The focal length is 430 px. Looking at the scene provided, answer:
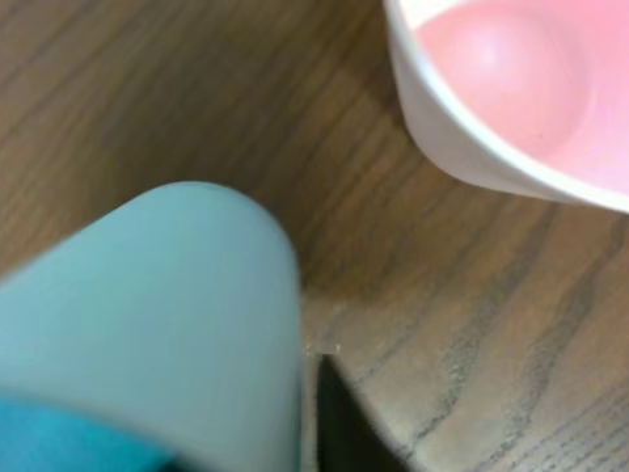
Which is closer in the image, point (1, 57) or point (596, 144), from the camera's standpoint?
point (596, 144)

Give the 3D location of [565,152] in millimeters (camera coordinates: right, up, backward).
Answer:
(74, 25, -130)

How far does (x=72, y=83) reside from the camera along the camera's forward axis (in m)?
0.148

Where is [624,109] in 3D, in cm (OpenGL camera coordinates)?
(8.9, 3.6, -12.7)

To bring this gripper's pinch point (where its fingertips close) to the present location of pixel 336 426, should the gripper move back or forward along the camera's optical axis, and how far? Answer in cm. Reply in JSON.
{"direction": "back", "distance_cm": 3.2}

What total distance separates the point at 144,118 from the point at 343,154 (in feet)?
0.233

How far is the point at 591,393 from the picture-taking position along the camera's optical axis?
0.132 meters

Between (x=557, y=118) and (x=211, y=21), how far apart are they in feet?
0.376

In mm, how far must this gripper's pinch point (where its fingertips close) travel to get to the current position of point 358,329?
49

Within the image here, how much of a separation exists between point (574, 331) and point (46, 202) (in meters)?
0.183

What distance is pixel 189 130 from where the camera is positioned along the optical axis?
0.472ft

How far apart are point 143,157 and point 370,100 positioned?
0.263 ft

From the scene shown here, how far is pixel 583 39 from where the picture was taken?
0.128 m

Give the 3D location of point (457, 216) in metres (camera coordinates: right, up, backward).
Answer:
(0.044, 0.006, -0.135)

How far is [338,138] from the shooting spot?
0.454 ft

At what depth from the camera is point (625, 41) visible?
126 mm

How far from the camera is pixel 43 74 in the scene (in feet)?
0.491

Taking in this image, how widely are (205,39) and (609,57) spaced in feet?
0.409

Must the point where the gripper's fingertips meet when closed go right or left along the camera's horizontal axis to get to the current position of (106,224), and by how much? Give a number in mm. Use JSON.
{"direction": "left", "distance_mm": 66}

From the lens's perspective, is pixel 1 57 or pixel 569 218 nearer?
pixel 569 218

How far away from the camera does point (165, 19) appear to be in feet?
0.472

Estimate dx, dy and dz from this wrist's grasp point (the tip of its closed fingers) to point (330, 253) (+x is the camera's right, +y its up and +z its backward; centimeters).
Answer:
(1.2, 2.9, -4.5)

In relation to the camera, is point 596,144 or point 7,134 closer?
point 596,144

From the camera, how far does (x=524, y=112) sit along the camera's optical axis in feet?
0.432

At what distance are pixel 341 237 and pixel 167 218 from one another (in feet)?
0.192
